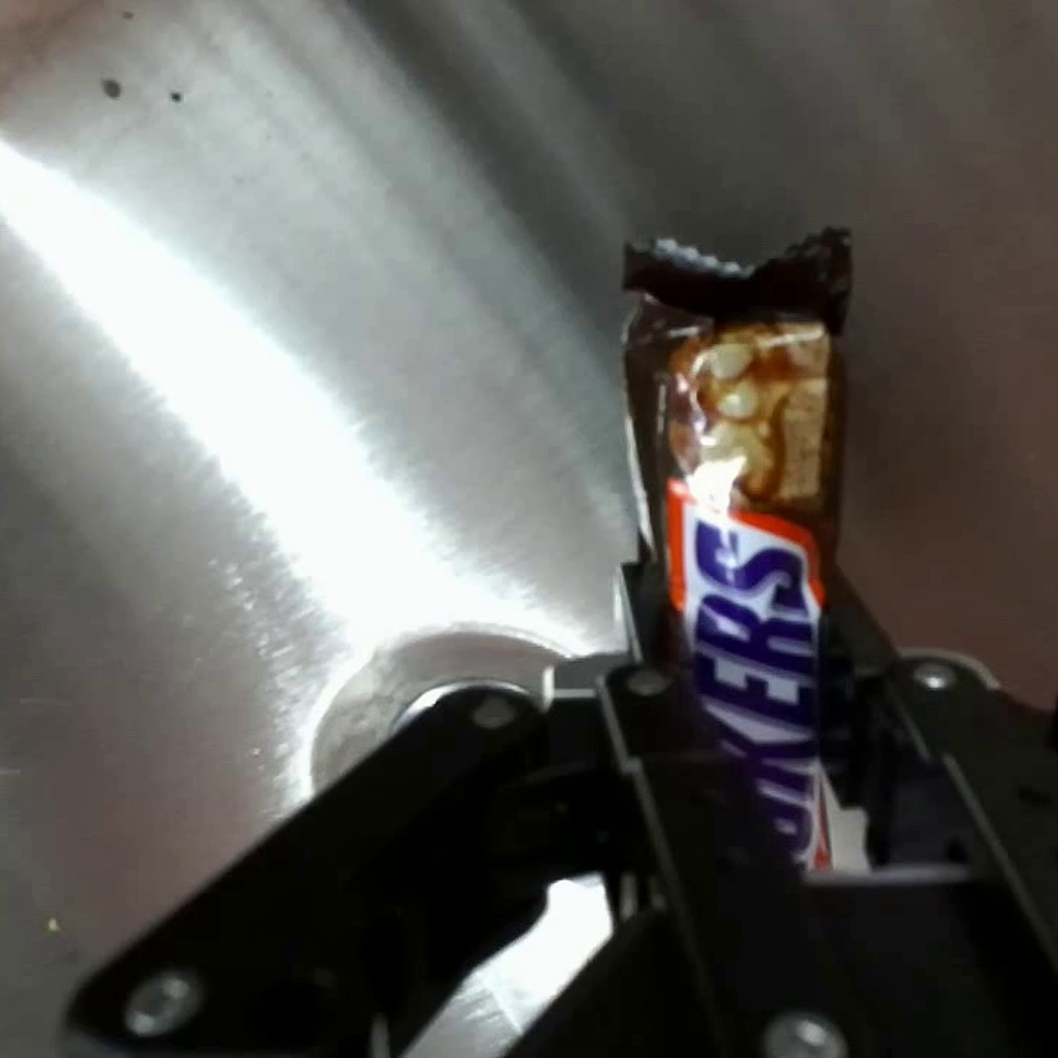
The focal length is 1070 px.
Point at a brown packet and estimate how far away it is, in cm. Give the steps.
Pixel: (732, 328)
Edge pixels: (648, 547), (835, 547)
Size in the image = 835 - 648 = 187 px
Real size: about 2.5 cm
Depth = focal length * real size / size in the image = 1070 * 2.5 / 187 = 14.3 cm
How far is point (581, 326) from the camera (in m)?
0.18
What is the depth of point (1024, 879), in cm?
8.5
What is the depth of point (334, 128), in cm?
17.3
